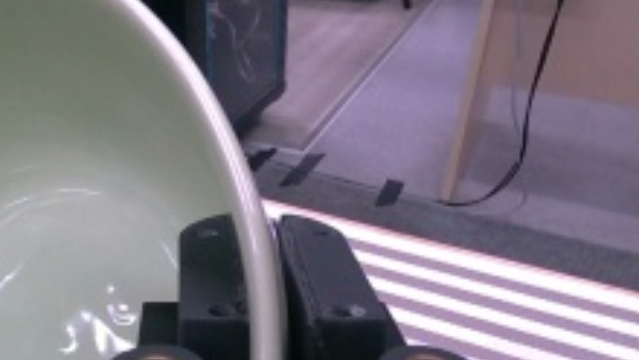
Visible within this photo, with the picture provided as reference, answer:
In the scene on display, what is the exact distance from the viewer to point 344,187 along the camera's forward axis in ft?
5.75

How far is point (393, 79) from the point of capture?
2.38 m

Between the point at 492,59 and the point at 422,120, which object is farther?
the point at 422,120

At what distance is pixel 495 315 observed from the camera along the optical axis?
38.7 centimetres

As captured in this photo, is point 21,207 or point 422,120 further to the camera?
point 422,120

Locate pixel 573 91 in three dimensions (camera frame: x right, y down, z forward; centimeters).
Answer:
(52.7, -18.3, 147.5)

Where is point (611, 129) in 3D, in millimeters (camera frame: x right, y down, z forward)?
(867, -147, 2118)

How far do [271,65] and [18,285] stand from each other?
193.1cm

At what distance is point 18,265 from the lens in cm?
15.6

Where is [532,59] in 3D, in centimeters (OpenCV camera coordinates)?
(44.3, -25.3, 147.1)

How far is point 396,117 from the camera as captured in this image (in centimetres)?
212.0

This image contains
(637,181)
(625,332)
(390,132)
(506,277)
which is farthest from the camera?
(390,132)

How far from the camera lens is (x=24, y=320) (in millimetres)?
153

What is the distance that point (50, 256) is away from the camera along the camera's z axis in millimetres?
156

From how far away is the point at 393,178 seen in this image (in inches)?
71.05

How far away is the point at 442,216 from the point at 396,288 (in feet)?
4.21

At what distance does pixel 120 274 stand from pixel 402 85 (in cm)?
224.5

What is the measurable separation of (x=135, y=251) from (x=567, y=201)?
68.26 inches

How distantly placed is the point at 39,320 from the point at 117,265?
0.03 m

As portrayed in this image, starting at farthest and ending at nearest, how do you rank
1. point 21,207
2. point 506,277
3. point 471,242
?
point 471,242 → point 506,277 → point 21,207

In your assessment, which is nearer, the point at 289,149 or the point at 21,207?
the point at 21,207

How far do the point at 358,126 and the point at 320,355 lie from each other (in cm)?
199.4

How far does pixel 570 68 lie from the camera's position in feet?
4.76
